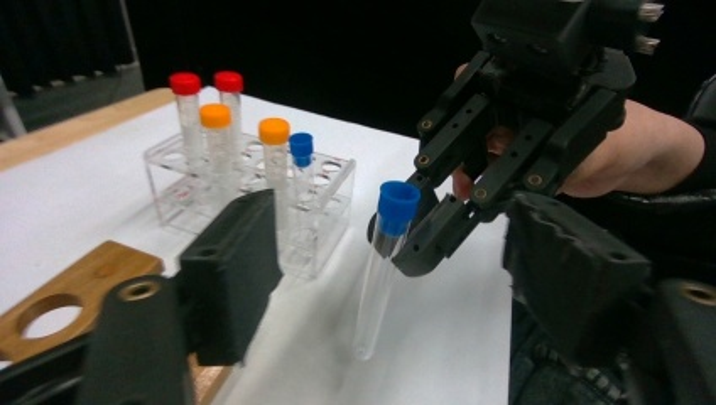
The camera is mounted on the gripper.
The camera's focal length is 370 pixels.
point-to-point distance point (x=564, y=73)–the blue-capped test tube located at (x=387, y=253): 112 mm
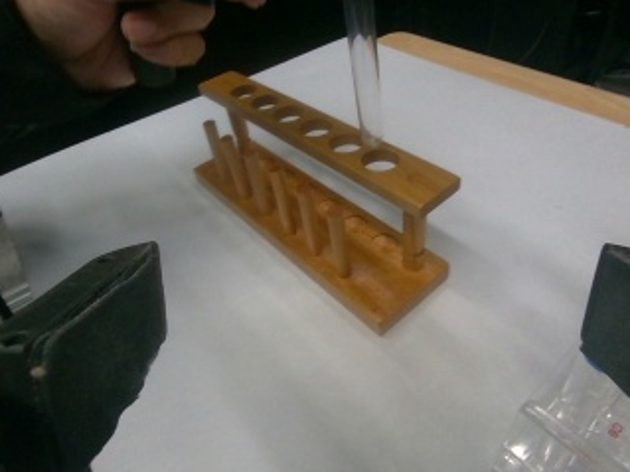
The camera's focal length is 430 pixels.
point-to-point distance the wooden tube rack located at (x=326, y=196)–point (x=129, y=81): 162 mm
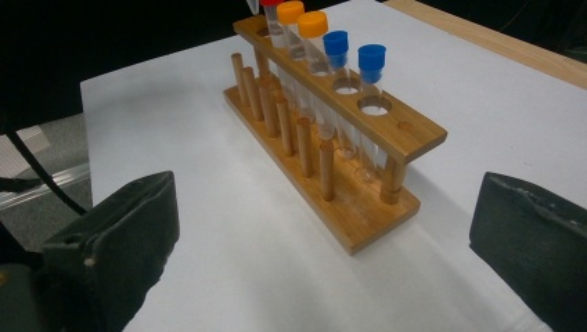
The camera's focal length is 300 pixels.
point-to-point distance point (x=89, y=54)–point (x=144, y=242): 1280 mm
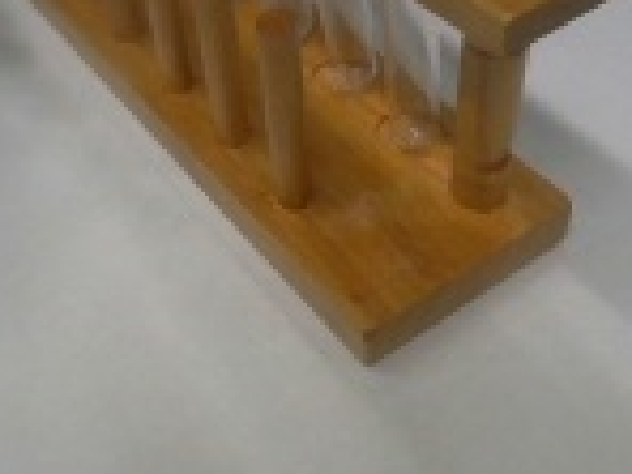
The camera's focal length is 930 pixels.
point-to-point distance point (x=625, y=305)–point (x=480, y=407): 48 mm
